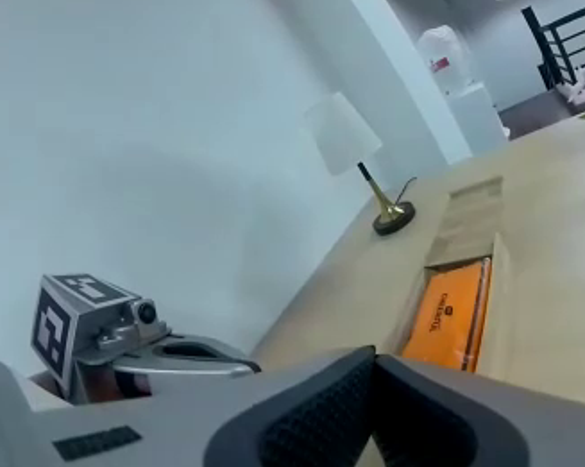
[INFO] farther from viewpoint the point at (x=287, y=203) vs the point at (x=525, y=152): point at (x=287, y=203)
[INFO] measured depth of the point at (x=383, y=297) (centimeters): 50.0
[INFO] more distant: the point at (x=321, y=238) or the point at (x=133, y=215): point at (x=321, y=238)
